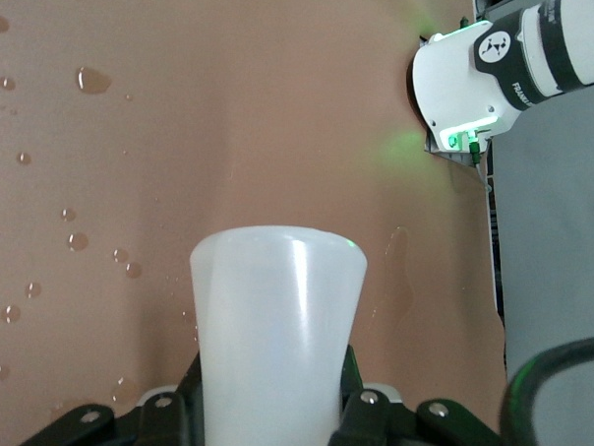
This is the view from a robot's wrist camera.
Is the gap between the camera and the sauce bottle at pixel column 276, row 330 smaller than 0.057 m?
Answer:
nope
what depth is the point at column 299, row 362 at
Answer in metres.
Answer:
0.123 m
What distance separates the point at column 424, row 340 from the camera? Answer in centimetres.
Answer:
50.5 cm
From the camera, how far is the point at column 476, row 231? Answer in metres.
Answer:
0.636 m
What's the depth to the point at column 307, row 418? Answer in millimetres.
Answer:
121 mm
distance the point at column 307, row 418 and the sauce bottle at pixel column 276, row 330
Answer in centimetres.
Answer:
3.0 cm
